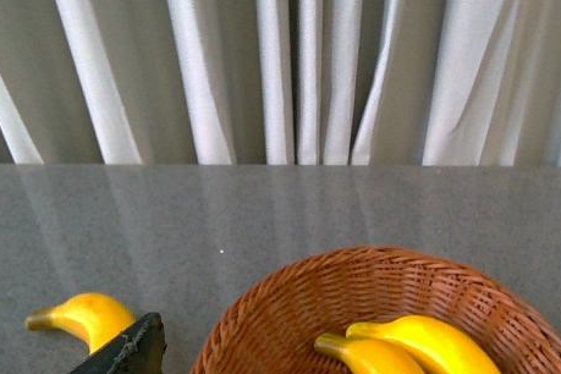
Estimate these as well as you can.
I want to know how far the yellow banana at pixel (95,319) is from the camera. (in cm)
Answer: 37.9cm
